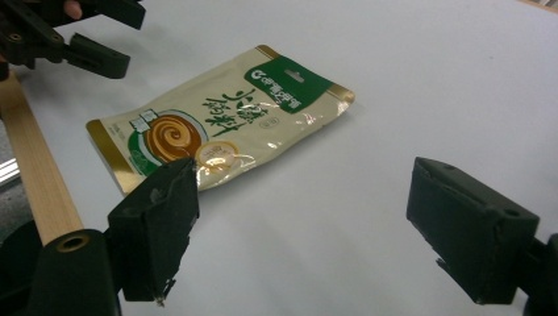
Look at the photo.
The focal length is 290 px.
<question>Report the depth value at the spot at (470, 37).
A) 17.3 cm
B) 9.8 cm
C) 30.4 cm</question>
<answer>C</answer>
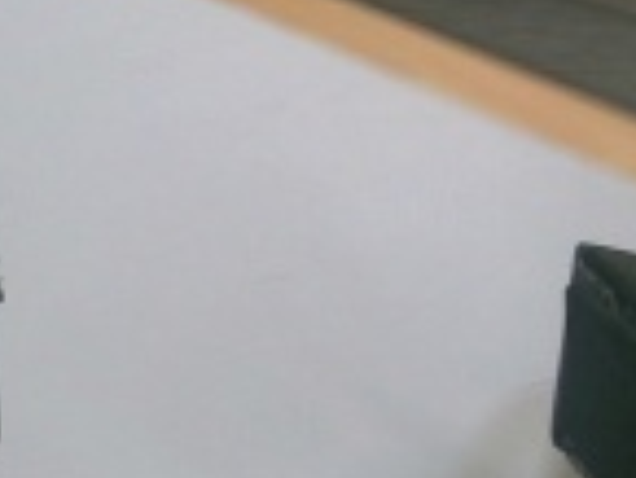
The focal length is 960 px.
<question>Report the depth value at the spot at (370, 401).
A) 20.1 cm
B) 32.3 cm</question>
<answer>B</answer>
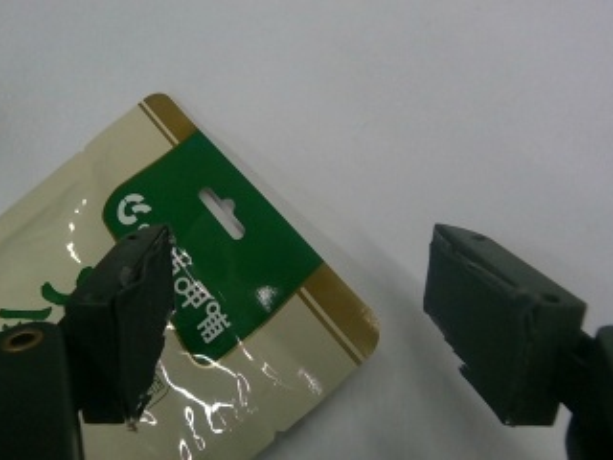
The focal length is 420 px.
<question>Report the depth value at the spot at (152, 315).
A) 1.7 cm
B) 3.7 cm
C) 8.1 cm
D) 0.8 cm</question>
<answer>C</answer>
